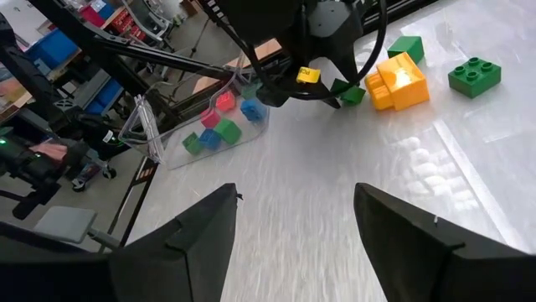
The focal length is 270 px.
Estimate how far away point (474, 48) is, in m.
0.33
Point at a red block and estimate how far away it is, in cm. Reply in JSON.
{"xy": [211, 118], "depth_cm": 43.6}
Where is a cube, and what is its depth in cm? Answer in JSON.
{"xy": [228, 130], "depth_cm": 45.0}
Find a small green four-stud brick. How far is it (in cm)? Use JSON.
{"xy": [473, 76], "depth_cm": 27.6}
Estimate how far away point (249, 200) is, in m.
0.37
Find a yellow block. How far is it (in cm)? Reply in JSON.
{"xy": [397, 87], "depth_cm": 30.9}
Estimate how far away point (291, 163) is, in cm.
37.2
